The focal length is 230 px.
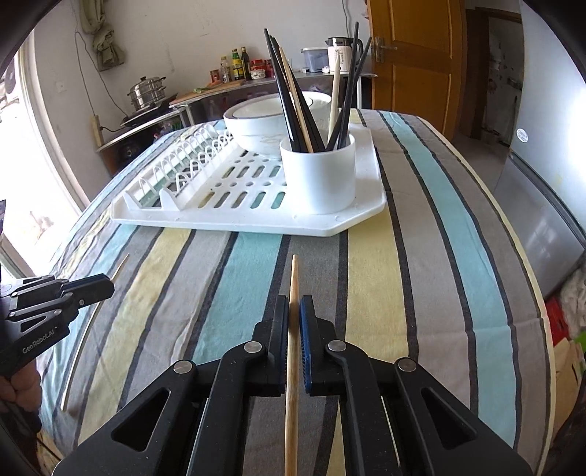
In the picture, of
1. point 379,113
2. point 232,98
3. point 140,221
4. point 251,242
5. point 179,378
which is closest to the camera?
point 179,378

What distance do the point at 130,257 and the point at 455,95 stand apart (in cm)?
200.1

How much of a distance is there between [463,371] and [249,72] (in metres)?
1.75

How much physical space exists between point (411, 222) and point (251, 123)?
0.21 m

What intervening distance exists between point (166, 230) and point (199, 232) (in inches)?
2.01

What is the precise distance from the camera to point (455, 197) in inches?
8.65

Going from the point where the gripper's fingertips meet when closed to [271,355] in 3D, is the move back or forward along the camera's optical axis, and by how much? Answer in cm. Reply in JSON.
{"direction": "back", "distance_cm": 5.2}

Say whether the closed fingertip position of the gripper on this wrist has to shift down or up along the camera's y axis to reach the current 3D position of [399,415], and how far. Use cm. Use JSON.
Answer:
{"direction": "down", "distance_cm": 1.7}

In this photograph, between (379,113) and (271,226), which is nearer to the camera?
(271,226)

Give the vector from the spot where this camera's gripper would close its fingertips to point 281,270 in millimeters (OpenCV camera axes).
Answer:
(-9, -17, 53)

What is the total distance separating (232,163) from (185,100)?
3.575ft

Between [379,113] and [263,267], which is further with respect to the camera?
[379,113]

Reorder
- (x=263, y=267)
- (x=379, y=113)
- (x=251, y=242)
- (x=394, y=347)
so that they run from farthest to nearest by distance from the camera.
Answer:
(x=379, y=113) → (x=251, y=242) → (x=263, y=267) → (x=394, y=347)

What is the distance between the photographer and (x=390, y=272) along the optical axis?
0.551 ft

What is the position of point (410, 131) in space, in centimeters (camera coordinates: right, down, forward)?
(23.6, -22.6, 35.9)

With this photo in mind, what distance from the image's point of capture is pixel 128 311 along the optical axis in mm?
166

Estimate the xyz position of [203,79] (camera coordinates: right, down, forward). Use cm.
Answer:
(-64.0, -121.8, 122.7)

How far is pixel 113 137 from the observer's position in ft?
3.45

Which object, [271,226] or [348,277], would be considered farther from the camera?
[271,226]

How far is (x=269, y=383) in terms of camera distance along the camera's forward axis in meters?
0.07

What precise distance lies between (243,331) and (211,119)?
162.1 cm

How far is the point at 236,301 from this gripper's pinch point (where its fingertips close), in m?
0.06

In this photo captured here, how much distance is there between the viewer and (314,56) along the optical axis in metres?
1.05

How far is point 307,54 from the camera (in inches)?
41.33

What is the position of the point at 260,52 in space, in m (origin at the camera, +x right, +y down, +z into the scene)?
(-0.217, -1.351, 1.135)

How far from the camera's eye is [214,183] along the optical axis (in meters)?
0.28

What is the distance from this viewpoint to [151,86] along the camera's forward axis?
37.92 inches
